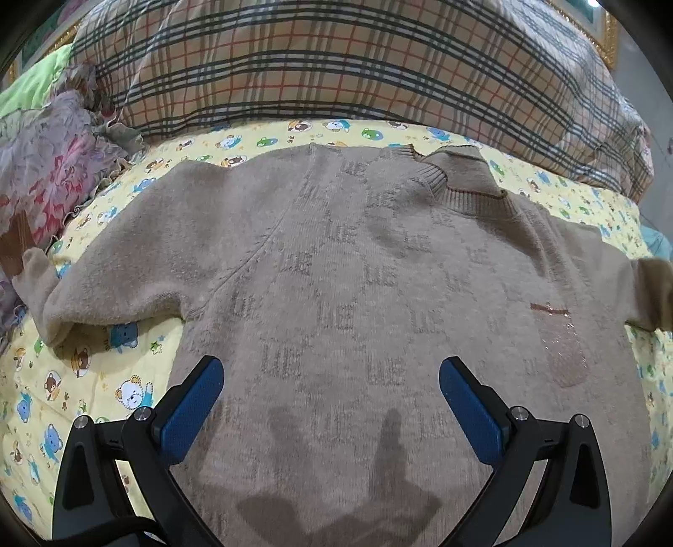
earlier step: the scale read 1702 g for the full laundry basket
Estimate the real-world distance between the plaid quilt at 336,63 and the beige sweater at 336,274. approximately 12.0 inches
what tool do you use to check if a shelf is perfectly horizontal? a spirit level
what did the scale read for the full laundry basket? it read 1702 g.
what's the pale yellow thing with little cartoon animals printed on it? a cartoon-print bed cover
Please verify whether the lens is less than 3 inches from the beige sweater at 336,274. no
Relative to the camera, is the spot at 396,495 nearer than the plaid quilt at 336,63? yes
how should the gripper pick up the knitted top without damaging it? pinch a thick fold of the fabric gently and lift slowly so the knit doesn't snag or stretch.
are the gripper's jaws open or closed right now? they're open
